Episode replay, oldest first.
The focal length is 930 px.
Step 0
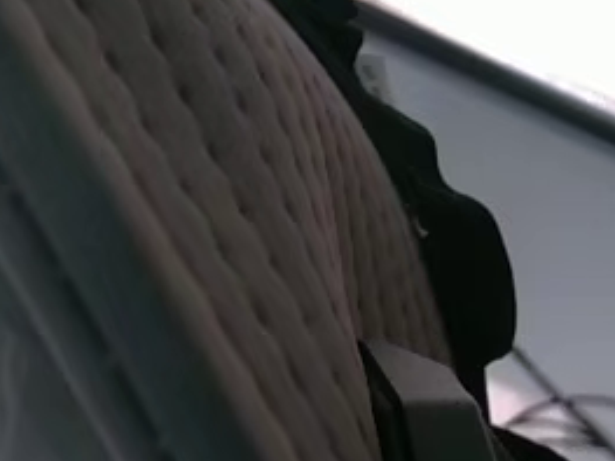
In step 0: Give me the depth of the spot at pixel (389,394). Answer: Maybe 8.2 centimetres.
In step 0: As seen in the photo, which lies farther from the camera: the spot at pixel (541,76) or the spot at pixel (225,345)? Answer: The spot at pixel (541,76) is more distant.
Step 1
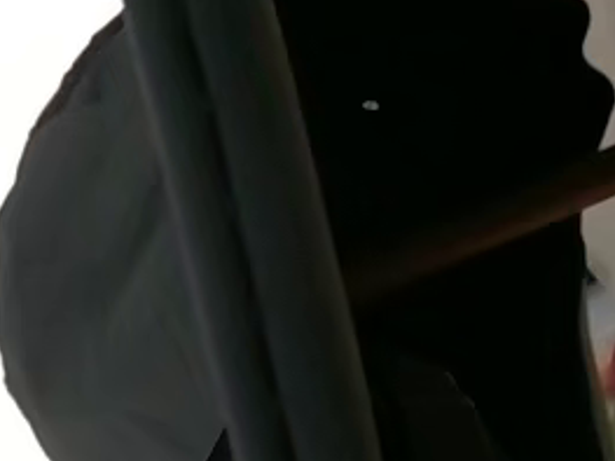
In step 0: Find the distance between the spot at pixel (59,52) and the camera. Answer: Around 6.5 centimetres.
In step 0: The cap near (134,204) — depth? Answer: About 6.2 centimetres from the camera.
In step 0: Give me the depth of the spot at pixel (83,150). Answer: The camera is 6.1 centimetres from the spot at pixel (83,150).
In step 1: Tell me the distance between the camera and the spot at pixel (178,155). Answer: It's roughly 6.4 centimetres from the lens.
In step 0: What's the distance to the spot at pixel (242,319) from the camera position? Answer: That's 6.6 centimetres.
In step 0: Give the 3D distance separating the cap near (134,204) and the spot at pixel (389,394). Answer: About 3.2 centimetres, straight-line.
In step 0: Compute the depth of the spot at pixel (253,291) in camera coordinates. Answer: Roughly 6.9 centimetres.
